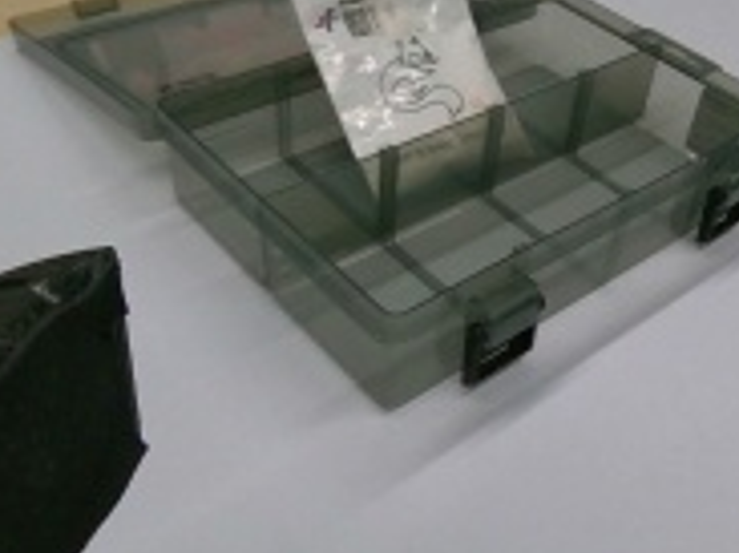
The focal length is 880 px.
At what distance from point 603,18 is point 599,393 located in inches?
7.33

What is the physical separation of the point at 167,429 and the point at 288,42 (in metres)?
0.21

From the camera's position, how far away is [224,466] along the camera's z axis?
24.3 cm

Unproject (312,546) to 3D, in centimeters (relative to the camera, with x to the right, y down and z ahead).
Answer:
(-1.4, 6.9, 22.6)

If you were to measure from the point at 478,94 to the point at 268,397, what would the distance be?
15.8cm

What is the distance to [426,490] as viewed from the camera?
238 millimetres

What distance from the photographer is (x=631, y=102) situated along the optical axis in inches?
14.37

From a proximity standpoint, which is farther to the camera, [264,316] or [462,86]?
[462,86]

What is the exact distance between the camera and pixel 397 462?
0.24 m

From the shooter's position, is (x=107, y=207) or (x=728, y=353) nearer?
(x=728, y=353)

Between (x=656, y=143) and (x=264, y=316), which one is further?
(x=656, y=143)

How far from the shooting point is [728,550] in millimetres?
224

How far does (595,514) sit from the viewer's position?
0.23 meters

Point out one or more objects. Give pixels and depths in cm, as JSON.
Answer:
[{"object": "box", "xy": [442, 163], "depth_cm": 30.9}]

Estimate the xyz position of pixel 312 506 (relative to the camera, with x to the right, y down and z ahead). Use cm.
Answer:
(-1.4, 6.1, 23.4)

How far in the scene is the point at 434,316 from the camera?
0.779ft

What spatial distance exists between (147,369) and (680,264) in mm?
186

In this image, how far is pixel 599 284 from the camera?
297 millimetres
